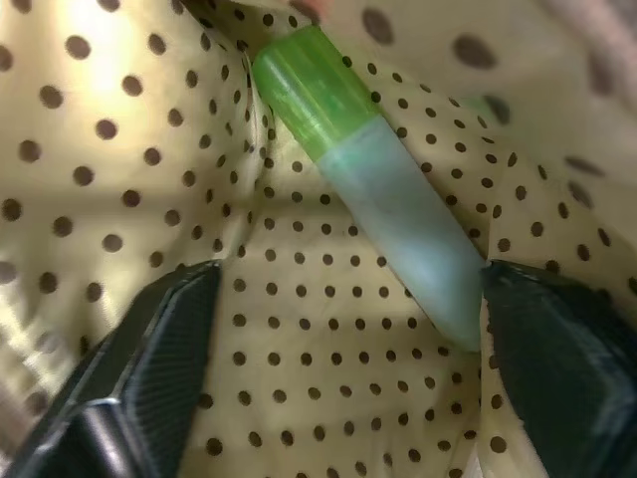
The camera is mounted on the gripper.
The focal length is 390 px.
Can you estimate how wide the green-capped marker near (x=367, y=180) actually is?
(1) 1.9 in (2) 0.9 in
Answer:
2
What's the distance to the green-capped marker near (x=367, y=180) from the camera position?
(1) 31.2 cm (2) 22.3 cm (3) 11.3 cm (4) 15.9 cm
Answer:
3
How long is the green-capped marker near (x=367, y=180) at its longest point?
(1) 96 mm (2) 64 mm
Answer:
1
